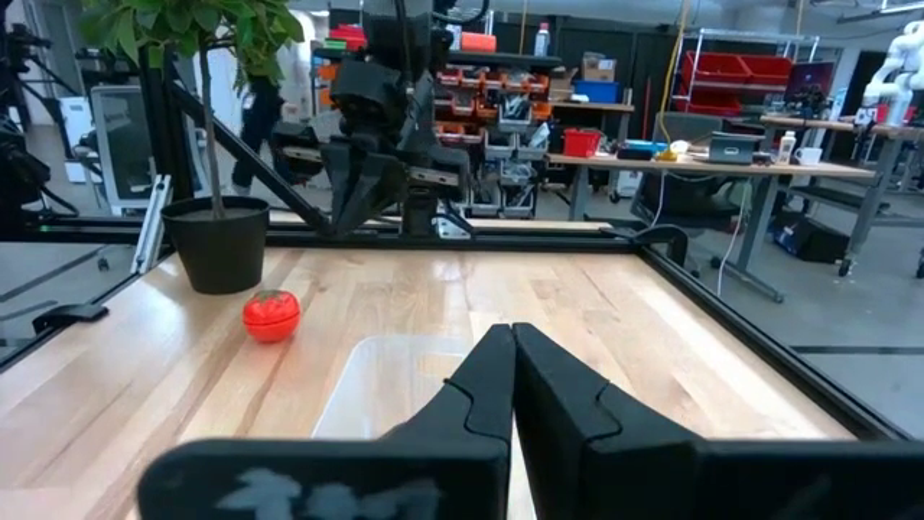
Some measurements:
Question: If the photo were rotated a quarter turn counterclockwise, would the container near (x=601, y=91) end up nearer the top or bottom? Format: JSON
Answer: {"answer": "top"}

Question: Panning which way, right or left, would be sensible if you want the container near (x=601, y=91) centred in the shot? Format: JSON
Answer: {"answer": "right"}

